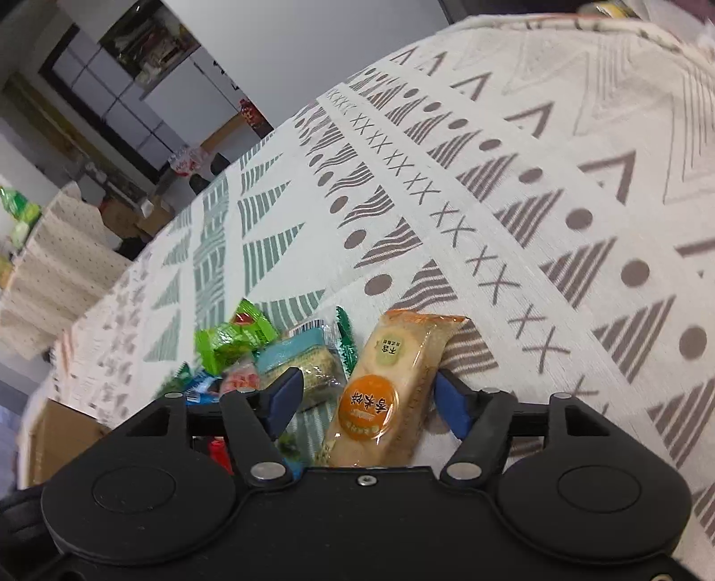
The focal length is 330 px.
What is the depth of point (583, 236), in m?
0.15
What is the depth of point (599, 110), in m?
0.17
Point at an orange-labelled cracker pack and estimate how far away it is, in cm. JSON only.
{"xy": [380, 412], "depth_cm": 12.3}
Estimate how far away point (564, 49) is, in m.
0.19
